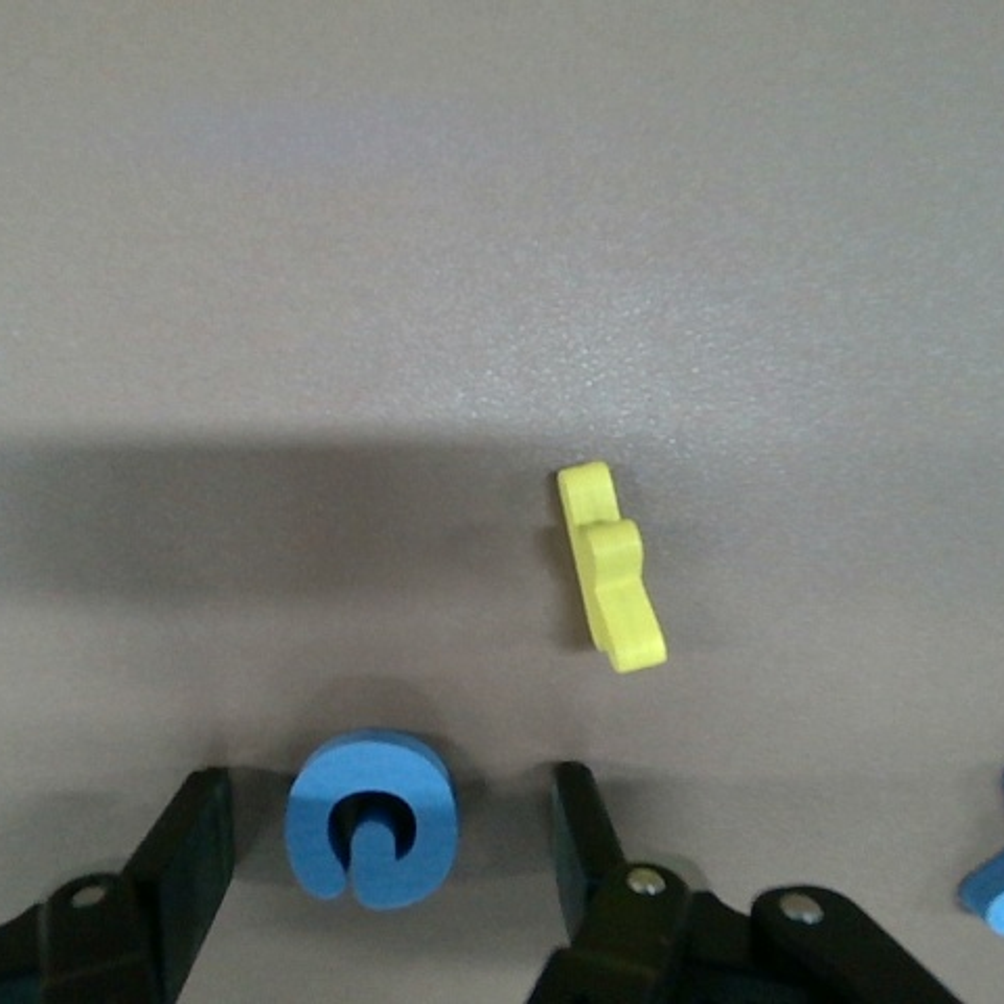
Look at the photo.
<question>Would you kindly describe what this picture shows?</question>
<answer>A black two-fingered gripper is open around a blue, round letter-like piece on a plain greyish surface, with a yellow piece standing on its edge nearby and part of another blue object at the right edge.</answer>
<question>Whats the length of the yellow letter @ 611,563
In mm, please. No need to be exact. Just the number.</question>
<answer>36</answer>
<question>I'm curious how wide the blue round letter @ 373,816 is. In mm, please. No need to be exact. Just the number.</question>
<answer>31</answer>
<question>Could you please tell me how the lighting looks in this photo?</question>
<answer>Dim, with soft shadows and a glare patch</answer>
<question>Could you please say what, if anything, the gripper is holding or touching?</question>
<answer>It doesn't appear to be holding anything</answer>
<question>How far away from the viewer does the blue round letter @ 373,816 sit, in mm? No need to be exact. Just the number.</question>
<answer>145</answer>
